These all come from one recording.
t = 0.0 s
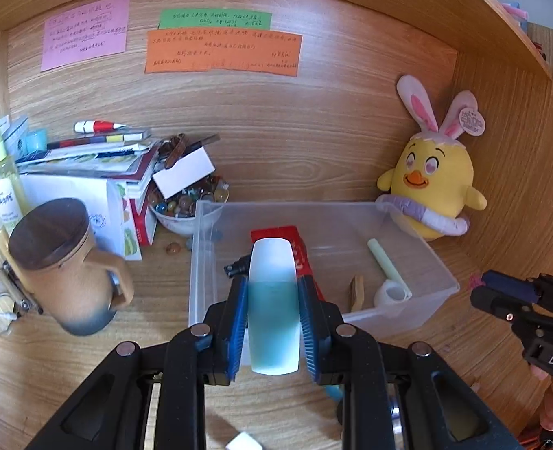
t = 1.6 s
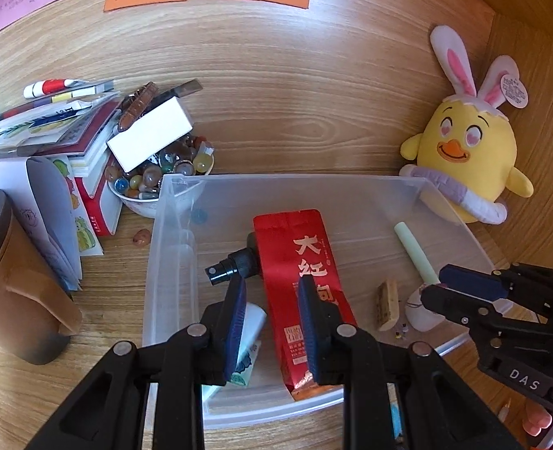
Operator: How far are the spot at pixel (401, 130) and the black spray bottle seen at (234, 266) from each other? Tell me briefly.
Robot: Around 31.7 centimeters, point to point.
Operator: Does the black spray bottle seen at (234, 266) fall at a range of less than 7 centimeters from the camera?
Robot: No
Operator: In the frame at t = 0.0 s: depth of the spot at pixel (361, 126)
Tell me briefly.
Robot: The depth is 37.6 centimeters.
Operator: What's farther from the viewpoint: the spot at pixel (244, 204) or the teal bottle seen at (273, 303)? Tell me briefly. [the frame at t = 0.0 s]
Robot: I think the spot at pixel (244, 204).
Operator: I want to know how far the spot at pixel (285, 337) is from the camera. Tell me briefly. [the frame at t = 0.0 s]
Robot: The spot at pixel (285, 337) sits about 10.2 centimeters away.
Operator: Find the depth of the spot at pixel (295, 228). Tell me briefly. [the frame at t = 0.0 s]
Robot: About 28.2 centimeters from the camera.
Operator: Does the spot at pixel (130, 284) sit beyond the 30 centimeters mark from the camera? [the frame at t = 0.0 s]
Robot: No
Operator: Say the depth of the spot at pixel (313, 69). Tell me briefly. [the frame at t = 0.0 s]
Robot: Roughly 30.3 centimeters.
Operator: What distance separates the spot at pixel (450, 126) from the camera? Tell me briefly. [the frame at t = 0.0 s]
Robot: It's roughly 32.3 centimeters from the lens.
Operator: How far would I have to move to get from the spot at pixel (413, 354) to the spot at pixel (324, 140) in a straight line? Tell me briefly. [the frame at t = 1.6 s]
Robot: Straight line: 29.3 centimeters.
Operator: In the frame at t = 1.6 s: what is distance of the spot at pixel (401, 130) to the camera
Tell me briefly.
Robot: Close to 32.6 centimeters.
